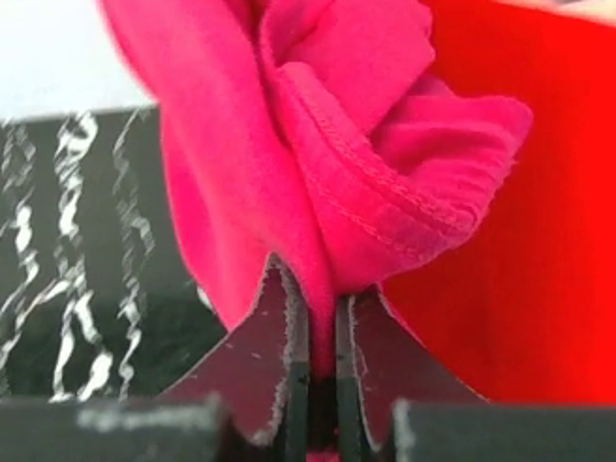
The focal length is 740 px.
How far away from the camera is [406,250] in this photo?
0.120 m

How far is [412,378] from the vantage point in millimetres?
87

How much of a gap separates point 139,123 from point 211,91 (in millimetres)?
408

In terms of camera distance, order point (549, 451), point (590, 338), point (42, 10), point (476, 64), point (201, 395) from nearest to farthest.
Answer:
point (549, 451) < point (201, 395) < point (590, 338) < point (476, 64) < point (42, 10)

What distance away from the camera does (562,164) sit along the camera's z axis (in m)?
0.332

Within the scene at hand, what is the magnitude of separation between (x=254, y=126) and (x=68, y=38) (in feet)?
1.123

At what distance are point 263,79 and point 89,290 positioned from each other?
1.318 ft

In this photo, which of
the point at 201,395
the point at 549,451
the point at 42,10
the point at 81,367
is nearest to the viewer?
the point at 549,451

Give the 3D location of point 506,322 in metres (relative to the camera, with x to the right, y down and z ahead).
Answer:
(0.089, 0.040, 0.330)

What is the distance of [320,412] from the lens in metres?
0.107

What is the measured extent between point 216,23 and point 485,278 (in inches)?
8.66

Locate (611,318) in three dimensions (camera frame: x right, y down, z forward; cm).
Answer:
(13.5, 3.9, 32.5)

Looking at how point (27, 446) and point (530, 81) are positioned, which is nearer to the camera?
point (27, 446)

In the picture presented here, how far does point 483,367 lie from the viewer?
32.9 centimetres

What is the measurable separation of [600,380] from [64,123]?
1.316ft

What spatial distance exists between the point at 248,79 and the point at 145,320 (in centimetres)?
38.4

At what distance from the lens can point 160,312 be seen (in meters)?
0.497

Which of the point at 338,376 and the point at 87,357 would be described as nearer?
the point at 338,376

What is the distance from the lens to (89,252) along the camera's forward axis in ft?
1.685

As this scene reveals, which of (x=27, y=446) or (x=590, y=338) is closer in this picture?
(x=27, y=446)

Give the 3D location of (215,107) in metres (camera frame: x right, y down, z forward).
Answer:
(-0.017, -0.023, 0.138)

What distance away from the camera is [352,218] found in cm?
12.0

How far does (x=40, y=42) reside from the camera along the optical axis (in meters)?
0.436
